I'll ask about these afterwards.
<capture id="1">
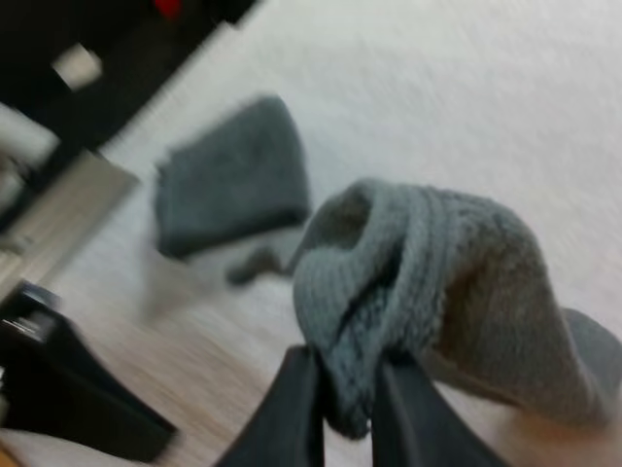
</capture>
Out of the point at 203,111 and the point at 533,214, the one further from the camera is the point at 203,111.
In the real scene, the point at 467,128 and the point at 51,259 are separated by 40.2 centimeters, point to point.
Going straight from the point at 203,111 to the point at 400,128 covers 21.6 centimeters.
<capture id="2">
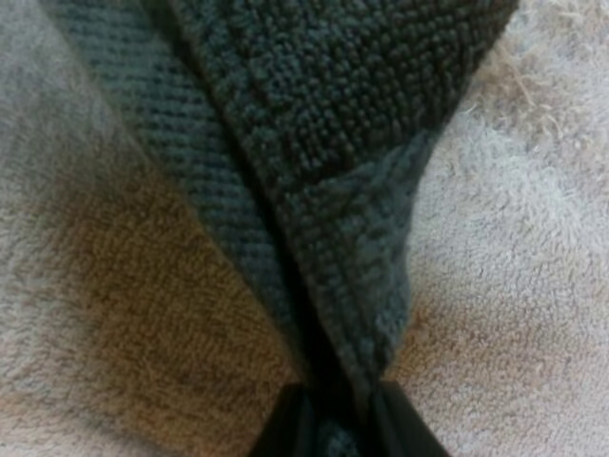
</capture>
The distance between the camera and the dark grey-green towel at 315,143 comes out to 12.8 centimeters.
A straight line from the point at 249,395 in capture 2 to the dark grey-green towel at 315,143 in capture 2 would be 8.6 centimeters long.
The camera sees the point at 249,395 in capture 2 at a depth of 17.6 centimeters.
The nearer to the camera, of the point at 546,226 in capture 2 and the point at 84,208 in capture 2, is the point at 84,208 in capture 2.
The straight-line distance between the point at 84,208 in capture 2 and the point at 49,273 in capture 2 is 2.1 centimeters.
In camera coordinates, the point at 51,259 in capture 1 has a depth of 55.6 centimeters.
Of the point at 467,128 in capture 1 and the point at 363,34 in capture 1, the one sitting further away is the point at 363,34 in capture 1.
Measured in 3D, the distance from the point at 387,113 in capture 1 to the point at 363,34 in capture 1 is 12.5 centimeters.
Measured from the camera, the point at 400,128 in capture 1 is 55.9 centimeters away.
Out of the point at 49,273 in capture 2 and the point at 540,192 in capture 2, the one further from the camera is the point at 540,192 in capture 2.
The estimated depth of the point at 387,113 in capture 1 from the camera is 57.3 centimeters.
